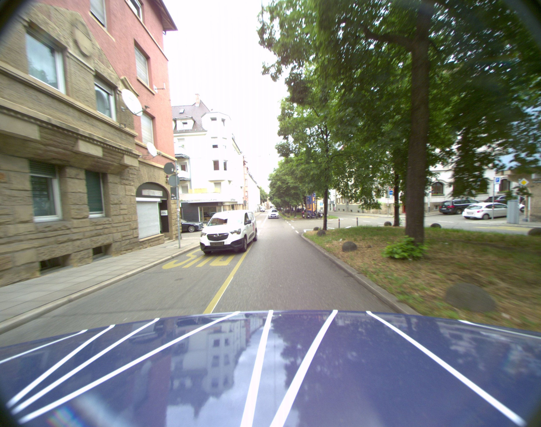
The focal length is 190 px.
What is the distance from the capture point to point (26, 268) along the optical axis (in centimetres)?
490

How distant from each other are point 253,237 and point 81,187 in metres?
6.69

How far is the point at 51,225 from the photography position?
5.78m

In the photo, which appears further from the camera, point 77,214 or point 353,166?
point 353,166

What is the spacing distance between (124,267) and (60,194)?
9.49 ft

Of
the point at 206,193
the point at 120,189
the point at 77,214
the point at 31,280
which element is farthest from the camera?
the point at 206,193

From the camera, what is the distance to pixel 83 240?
6.40 m

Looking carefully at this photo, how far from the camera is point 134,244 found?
8.72 meters

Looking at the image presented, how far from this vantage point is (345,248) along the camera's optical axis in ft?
24.5

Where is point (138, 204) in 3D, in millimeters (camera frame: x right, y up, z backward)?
(-6625, 558, -9442)

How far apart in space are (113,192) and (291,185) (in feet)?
64.5

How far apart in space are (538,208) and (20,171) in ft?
86.3

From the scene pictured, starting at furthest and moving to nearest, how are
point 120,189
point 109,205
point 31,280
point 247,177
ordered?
point 247,177
point 120,189
point 109,205
point 31,280

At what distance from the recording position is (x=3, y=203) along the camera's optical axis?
14.9 ft

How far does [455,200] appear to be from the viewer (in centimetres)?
543

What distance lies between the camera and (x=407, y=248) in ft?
14.9

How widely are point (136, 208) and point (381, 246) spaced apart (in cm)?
1098

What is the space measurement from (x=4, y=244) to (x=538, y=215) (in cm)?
2643

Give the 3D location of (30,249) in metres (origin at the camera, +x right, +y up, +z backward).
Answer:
(-6.35, -0.89, -5.00)

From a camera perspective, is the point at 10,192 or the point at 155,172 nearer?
the point at 10,192

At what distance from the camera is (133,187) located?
29.0 feet

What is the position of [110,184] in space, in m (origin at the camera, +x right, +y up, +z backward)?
(-6.42, 1.24, -7.60)

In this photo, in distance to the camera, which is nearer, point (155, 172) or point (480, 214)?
point (155, 172)
